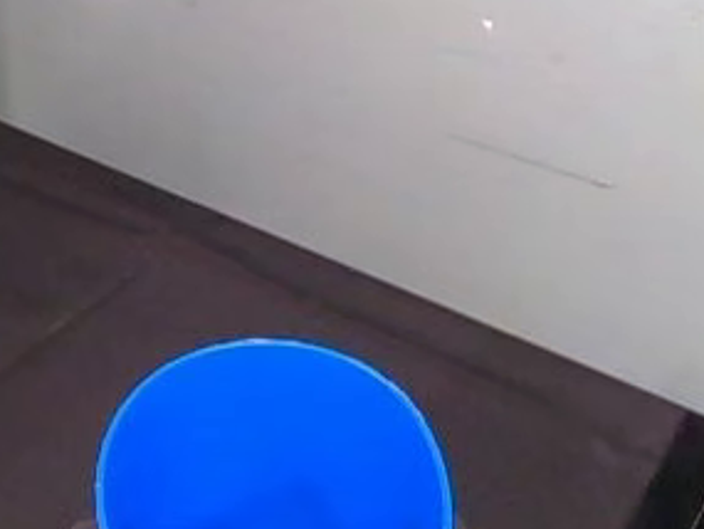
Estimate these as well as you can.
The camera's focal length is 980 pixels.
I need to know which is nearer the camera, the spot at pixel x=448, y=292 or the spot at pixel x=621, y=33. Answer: the spot at pixel x=621, y=33
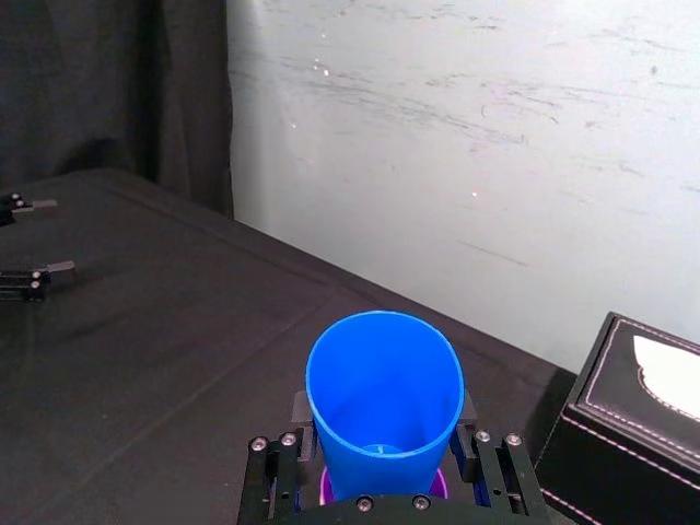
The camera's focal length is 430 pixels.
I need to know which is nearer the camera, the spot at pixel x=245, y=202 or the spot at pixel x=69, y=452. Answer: the spot at pixel x=69, y=452
